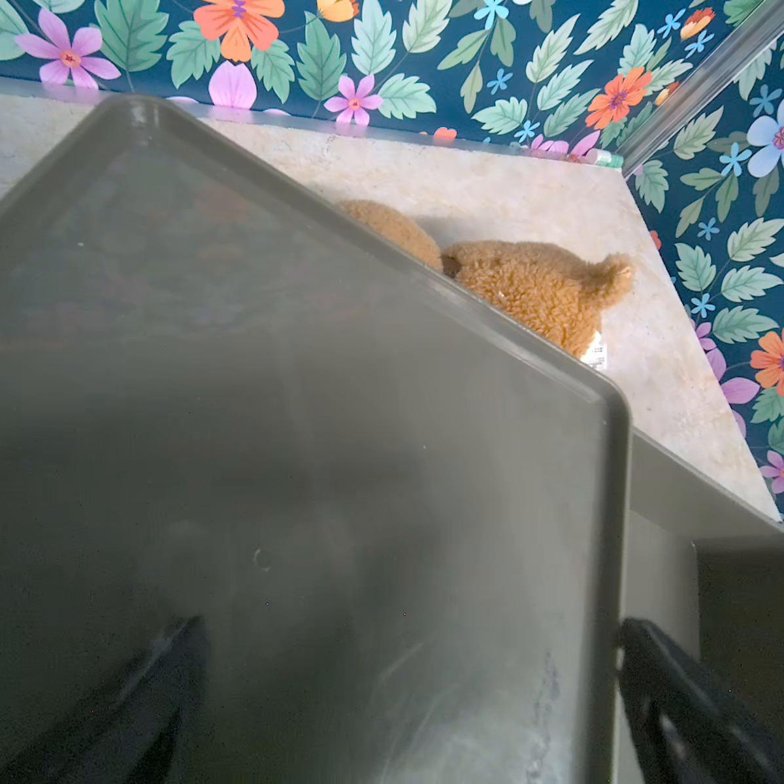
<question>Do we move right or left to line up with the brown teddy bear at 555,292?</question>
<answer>right</answer>
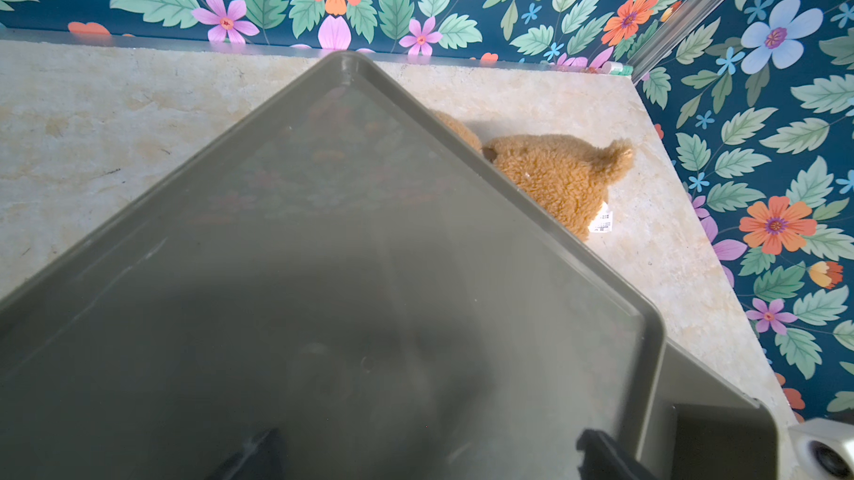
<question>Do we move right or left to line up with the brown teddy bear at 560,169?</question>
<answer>right</answer>
